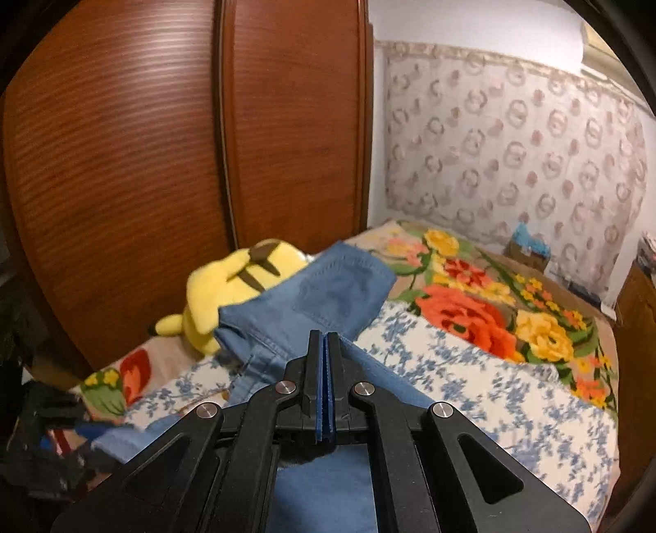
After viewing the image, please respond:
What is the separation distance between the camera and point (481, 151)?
1389mm

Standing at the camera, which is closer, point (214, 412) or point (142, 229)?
point (214, 412)

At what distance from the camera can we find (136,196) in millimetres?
534

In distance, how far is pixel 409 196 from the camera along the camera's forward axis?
77.36 inches

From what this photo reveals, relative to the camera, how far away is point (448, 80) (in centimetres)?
126.6

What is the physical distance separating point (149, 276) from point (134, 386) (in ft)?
1.102

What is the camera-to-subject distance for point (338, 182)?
108.8cm

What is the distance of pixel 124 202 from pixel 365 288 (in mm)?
655

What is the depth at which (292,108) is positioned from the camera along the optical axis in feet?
2.449

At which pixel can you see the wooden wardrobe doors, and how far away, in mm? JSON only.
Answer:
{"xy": [164, 164], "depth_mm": 562}

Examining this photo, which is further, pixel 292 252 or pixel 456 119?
pixel 456 119

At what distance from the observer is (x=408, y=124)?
1.669m

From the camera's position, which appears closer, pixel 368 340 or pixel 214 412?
pixel 214 412

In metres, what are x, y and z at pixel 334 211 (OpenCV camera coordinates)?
(0.060, -0.277, 1.143)

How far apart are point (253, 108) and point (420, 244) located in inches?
36.58

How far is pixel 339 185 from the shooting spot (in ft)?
3.588

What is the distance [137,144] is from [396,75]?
192.9cm

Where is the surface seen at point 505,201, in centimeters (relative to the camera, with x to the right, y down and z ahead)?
(133.1, -50.5, 142.1)

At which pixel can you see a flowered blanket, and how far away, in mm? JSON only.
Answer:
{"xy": [472, 312], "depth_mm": 771}
